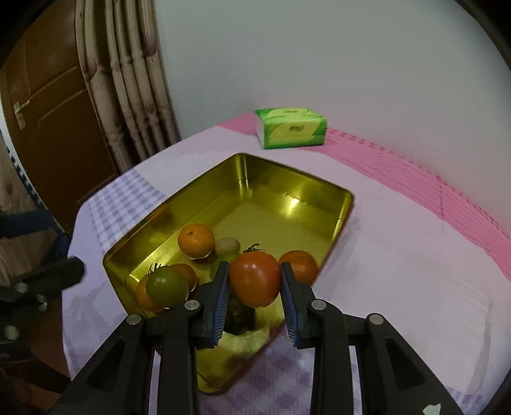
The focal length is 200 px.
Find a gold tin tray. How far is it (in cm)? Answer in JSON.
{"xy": [252, 199], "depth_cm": 26.6}
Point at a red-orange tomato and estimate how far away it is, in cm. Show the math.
Location: (254, 273)
Edge pixels: (252, 251), (257, 307)
Size in the image = √((257 - 252)² + (307 - 251)²) = 56 px
Actual size ≈ 3.1 cm
Distance from the camera = focal length × actual size / size in the image = 200 × 3.1 / 56 = 11.1 cm
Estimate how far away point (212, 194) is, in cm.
26.5
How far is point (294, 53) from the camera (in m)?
0.360
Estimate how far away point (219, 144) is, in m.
0.399
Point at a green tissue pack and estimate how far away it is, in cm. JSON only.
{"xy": [281, 127], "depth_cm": 33.8}
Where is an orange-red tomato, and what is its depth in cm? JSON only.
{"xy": [304, 265], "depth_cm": 16.3}
